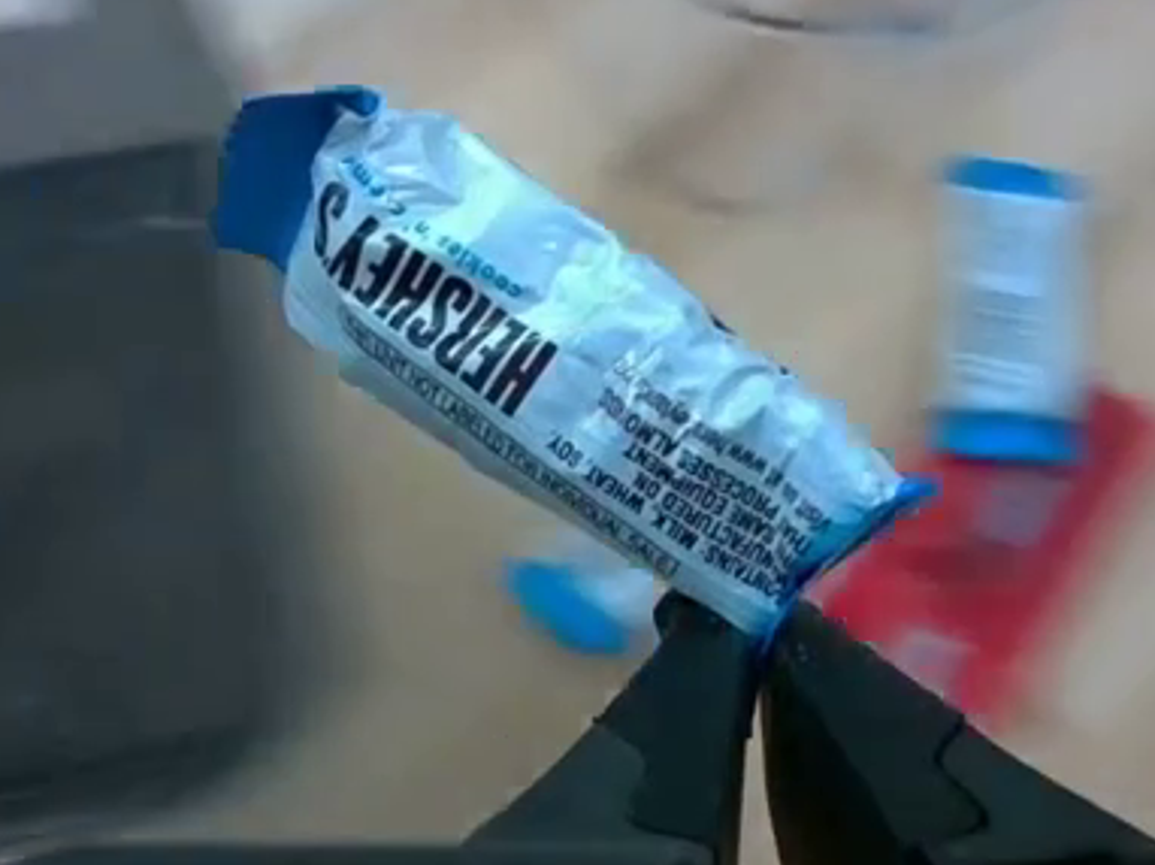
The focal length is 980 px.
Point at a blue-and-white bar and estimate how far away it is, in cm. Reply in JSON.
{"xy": [548, 370], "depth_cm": 9.6}
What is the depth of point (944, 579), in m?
0.276
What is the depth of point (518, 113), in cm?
29.8
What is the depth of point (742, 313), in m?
0.291
